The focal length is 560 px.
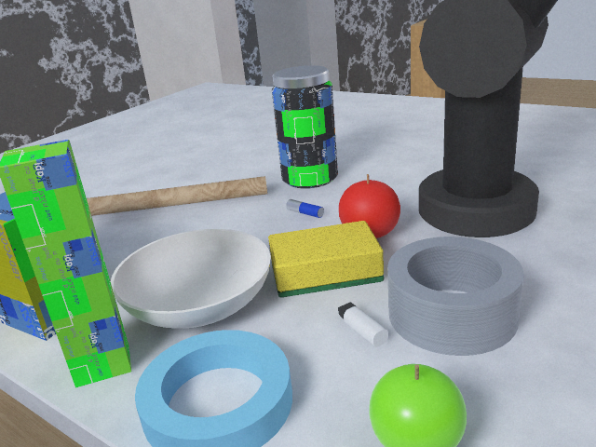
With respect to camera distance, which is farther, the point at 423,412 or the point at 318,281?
the point at 318,281

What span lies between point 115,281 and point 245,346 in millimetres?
157

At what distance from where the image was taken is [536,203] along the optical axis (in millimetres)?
613

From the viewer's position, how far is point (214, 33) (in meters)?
1.79

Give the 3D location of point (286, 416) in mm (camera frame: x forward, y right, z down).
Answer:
(397, -8, 138)

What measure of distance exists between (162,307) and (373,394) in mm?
252

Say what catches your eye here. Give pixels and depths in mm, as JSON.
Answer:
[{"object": "hammer", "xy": [177, 196], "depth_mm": 741}, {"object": "battery", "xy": [304, 208], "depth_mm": 686}, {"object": "bowl", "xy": [192, 277], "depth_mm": 575}]

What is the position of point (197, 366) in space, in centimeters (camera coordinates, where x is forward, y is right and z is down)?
(44.6, -8.0, 11.5)

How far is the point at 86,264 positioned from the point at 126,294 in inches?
4.72

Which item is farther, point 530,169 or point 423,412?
point 530,169

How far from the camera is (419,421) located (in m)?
0.33

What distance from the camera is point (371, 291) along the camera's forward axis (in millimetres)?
531

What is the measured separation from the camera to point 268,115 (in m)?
1.12

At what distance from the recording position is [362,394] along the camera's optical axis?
1.357 ft

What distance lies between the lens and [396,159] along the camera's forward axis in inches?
32.83

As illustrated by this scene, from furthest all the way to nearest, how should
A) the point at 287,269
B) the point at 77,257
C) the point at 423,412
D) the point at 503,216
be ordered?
the point at 503,216 > the point at 287,269 > the point at 77,257 > the point at 423,412

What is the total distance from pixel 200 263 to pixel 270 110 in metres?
0.63

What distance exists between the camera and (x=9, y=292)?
1.646ft
